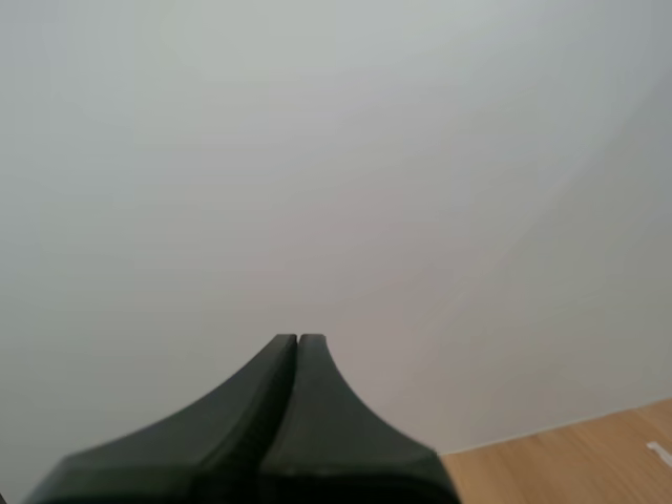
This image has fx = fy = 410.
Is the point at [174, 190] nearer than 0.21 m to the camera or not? No
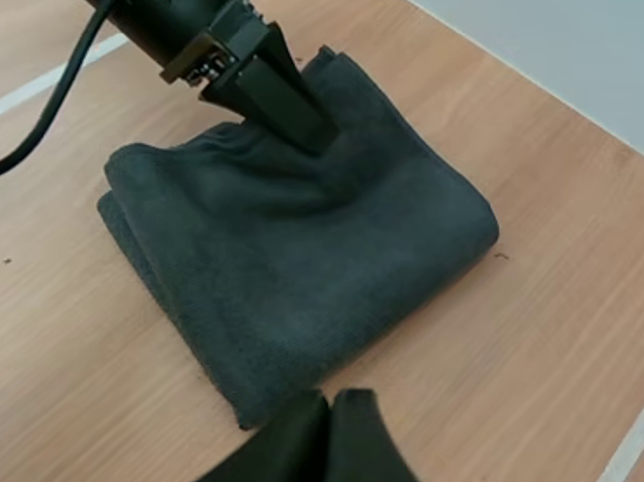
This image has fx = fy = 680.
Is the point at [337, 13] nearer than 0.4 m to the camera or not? No
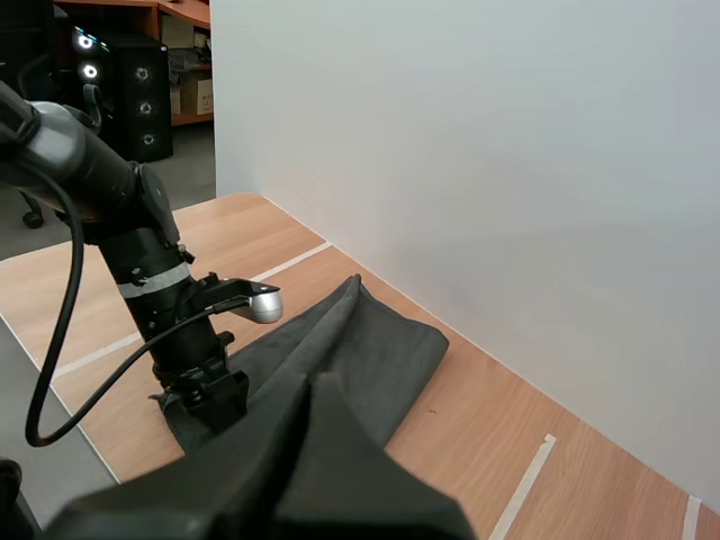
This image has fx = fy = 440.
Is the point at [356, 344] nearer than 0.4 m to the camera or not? No
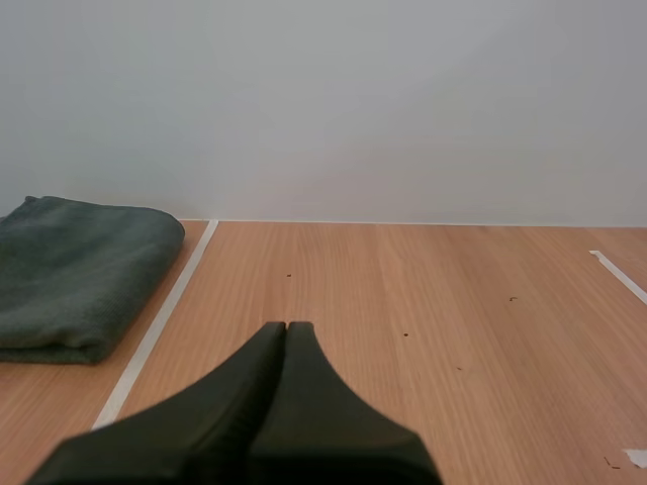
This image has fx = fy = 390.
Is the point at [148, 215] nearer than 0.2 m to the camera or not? No
